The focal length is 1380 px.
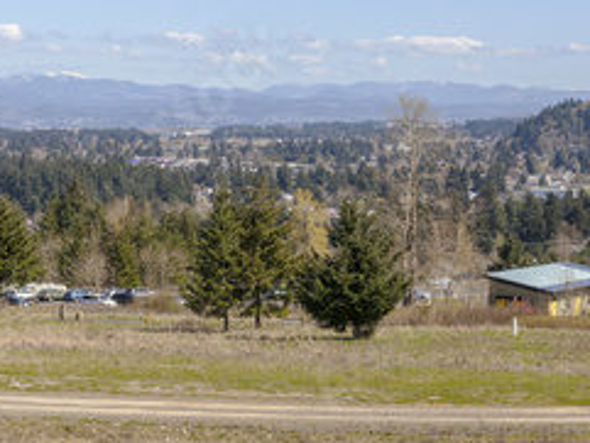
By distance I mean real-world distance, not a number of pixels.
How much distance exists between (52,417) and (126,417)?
172cm

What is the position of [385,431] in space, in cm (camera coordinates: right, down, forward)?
(204, 476, 3134)

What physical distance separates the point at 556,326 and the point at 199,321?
18.0 metres

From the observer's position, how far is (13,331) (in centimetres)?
5859

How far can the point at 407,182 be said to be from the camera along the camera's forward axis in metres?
73.7

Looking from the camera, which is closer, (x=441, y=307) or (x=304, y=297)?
(x=304, y=297)

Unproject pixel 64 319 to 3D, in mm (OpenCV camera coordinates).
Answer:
(-11884, 5058, 71401)

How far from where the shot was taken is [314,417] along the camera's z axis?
33.3 m

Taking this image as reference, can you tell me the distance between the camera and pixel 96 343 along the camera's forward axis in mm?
52956

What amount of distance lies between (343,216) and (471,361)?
47.6ft

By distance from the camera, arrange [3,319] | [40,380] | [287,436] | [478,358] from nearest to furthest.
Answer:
1. [287,436]
2. [40,380]
3. [478,358]
4. [3,319]

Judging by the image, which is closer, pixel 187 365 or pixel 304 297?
pixel 187 365

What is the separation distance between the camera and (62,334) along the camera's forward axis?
191 feet

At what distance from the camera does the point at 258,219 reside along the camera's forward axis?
219 ft

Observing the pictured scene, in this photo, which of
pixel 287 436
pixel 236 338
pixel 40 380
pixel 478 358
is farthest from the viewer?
pixel 236 338

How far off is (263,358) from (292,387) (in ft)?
31.4

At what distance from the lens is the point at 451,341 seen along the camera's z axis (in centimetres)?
5845

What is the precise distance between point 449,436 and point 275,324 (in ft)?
132

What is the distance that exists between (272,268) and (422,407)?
3178 centimetres

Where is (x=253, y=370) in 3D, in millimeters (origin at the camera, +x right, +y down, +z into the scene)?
(-1307, 4675, 43339)

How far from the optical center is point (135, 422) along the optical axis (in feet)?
105

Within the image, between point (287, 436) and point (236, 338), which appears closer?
point (287, 436)

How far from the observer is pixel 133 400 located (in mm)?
35851
